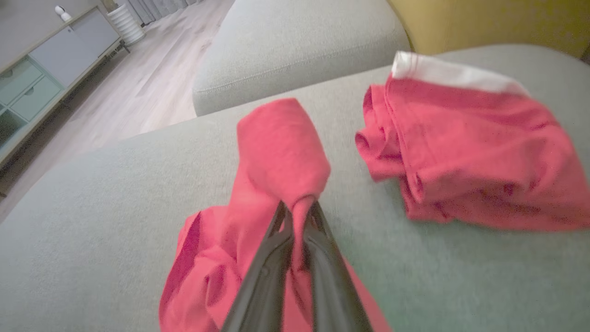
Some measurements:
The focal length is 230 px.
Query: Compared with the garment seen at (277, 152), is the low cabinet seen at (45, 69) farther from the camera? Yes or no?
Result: yes
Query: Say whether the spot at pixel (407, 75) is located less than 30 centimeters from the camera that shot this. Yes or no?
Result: yes
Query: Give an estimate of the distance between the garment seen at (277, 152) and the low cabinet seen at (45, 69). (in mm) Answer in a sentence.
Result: The estimated distance from the low cabinet seen at (45, 69) to the garment seen at (277, 152) is 2712 millimeters.
